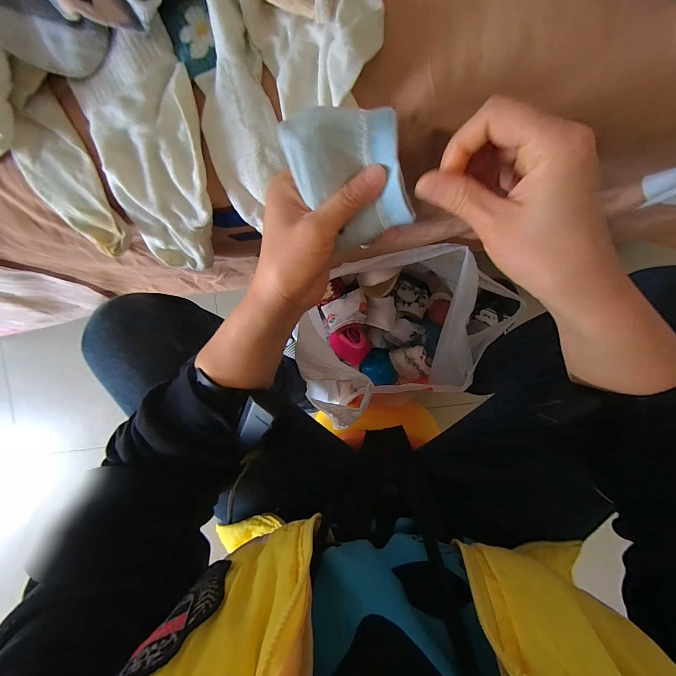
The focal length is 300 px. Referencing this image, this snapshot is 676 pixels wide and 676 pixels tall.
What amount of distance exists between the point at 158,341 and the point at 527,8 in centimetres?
39.6

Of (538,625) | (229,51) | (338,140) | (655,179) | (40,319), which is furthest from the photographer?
(40,319)

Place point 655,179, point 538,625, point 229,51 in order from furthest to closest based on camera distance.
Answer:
point 655,179, point 229,51, point 538,625

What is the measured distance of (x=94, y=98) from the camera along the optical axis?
0.221 m

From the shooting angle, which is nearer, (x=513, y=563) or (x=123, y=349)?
(x=513, y=563)

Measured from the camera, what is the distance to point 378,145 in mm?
189

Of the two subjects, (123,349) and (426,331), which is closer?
(123,349)

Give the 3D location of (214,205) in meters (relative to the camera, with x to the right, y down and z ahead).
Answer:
(-0.110, -0.117, 0.269)

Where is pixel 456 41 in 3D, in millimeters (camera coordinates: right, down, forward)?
(81, -203, 206)

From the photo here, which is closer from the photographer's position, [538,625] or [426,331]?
[538,625]

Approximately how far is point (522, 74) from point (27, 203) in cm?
40.6

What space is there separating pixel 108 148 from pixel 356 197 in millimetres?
197

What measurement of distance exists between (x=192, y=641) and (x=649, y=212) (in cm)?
52.6

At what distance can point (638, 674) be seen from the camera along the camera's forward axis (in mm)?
133

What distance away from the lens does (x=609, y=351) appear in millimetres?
186

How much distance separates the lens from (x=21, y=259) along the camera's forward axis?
12.66 inches

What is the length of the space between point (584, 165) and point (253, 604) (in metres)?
0.279

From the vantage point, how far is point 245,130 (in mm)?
229

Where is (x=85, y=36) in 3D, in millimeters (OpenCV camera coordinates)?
(-170, -203, 203)

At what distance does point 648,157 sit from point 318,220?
0.948 ft

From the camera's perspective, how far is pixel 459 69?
0.698 ft

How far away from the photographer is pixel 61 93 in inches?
9.07

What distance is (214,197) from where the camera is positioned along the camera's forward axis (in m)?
0.263
